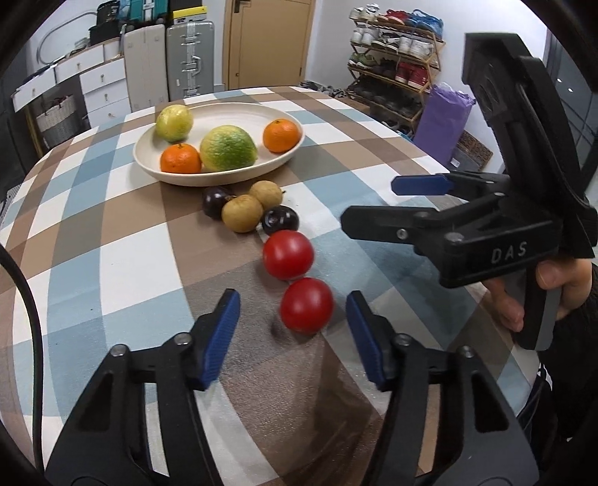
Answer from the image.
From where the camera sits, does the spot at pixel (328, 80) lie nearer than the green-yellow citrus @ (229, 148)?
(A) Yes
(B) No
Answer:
B
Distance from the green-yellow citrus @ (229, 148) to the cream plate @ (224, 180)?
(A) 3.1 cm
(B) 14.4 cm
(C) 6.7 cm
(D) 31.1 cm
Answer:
A
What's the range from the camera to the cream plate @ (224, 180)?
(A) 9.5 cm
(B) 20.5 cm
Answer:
B
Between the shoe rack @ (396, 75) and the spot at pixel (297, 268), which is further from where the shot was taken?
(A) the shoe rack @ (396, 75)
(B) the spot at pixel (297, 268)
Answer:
A
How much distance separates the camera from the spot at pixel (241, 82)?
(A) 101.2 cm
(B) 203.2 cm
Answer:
B
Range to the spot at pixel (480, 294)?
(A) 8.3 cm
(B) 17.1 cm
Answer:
B
